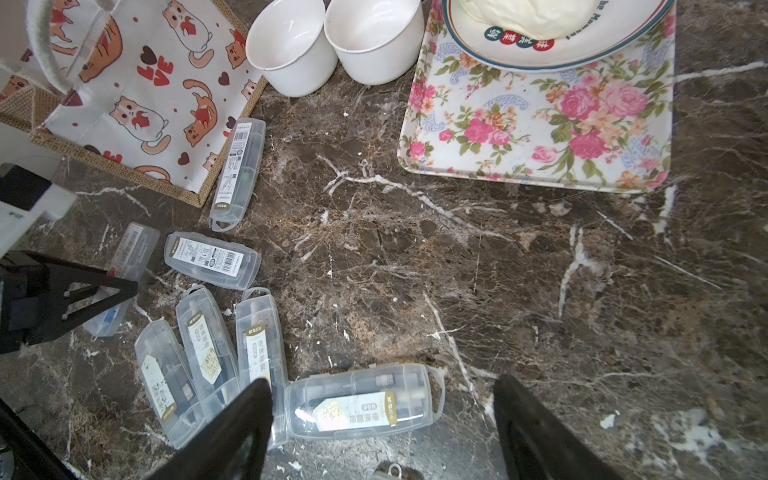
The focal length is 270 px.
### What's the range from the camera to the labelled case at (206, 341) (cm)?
28.1 centimeters

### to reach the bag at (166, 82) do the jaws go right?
no

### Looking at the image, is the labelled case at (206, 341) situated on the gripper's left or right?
left

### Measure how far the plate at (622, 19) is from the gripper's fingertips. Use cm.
33.9 centimeters

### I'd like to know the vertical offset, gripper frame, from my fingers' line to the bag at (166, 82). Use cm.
up: 9.8 centimeters

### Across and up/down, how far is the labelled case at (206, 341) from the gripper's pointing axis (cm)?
left: 18.5 centimeters; down: 12.7 centimeters

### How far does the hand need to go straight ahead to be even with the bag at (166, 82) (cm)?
26.0 centimeters

